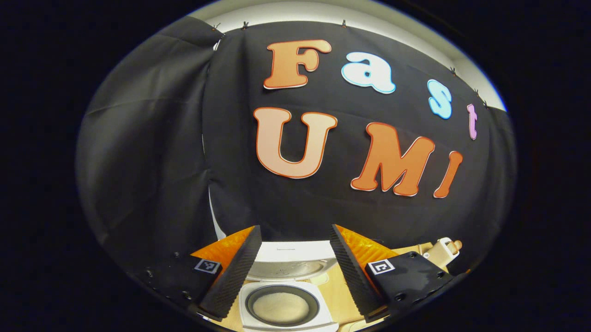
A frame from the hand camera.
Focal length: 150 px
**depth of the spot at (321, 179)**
Roughly 57.5cm from the viewpoint.

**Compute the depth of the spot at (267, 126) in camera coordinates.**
I'd estimate 55.2cm.

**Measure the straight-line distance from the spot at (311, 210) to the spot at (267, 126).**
Around 44.6cm, point to point.

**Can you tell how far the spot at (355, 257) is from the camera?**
Maybe 8.2cm.

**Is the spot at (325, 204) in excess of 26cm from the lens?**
Yes

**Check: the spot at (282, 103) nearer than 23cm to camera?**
No

